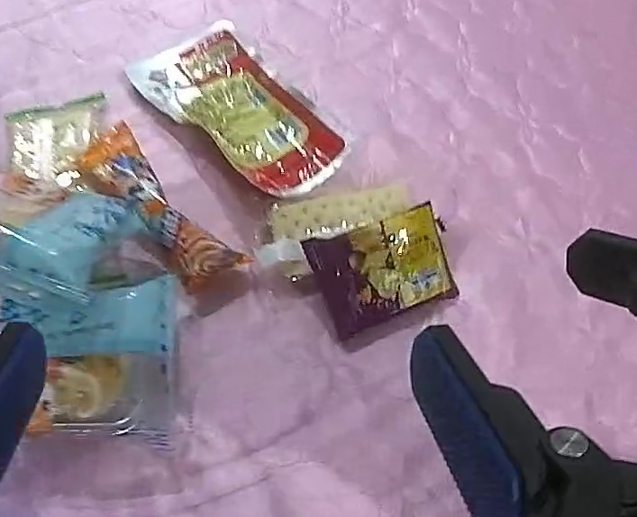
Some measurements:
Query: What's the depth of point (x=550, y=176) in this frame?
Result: 0.346 m
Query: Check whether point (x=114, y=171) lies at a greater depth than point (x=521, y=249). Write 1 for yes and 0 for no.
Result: 0
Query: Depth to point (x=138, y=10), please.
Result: 0.365 m
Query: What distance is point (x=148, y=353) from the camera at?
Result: 0.232 m
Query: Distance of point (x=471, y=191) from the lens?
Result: 0.330 m
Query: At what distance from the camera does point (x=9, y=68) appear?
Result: 0.324 m
